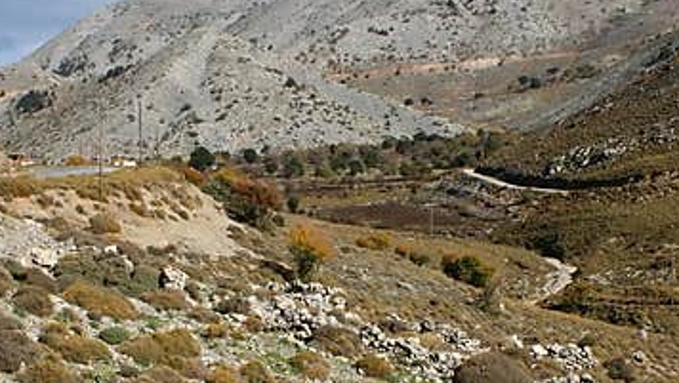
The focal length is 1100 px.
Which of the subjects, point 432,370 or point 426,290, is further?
point 426,290

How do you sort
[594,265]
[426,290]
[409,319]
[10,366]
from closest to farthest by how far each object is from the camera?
[10,366]
[409,319]
[426,290]
[594,265]

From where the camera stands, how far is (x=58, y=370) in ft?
65.7

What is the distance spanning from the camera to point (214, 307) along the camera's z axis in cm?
2954

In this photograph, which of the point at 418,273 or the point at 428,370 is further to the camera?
the point at 418,273

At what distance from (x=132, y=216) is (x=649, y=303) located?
28.6 meters

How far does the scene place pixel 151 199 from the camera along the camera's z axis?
39.5 m

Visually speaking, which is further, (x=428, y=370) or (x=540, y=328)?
(x=540, y=328)

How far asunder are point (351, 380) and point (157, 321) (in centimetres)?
485

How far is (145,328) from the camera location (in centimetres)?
2541

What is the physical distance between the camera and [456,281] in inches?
2039

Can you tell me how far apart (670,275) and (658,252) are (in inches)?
230

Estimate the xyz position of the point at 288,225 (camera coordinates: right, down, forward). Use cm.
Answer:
(-242, 162, 5233)

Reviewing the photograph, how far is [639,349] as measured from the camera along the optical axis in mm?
39584

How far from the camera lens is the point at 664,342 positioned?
43002 mm

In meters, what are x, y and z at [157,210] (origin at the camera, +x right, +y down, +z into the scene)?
(-6.43, 0.66, 38.67)

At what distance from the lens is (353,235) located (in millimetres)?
59043

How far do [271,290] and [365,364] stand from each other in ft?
23.9

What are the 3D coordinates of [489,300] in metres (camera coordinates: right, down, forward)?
(5.84, 4.23, 43.23)

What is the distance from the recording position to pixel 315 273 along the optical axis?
38768mm

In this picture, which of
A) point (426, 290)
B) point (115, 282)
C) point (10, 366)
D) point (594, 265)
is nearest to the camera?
point (10, 366)

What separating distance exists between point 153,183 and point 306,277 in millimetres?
7609

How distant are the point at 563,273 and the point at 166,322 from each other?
149ft
